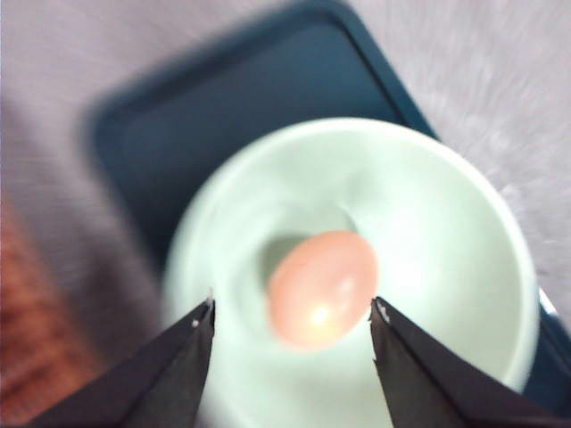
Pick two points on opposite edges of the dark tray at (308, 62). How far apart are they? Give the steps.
True size ≈ 16.1 cm
Edge pixels: (116, 189), (386, 60)
Size in the image = sqrt((386 - 116)^2 + (189 - 60)^2) = 299 px
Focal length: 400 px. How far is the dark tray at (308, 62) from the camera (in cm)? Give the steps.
Depth = focal length * true size / size in the image = 400 * 16.1 / 299 = 21.5 cm
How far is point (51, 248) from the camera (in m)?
0.200
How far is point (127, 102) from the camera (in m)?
0.214
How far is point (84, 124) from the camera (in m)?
0.213
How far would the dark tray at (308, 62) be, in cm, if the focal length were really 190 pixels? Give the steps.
Depth = focal length * true size / size in the image = 190 * 16.1 / 299 = 10.2 cm
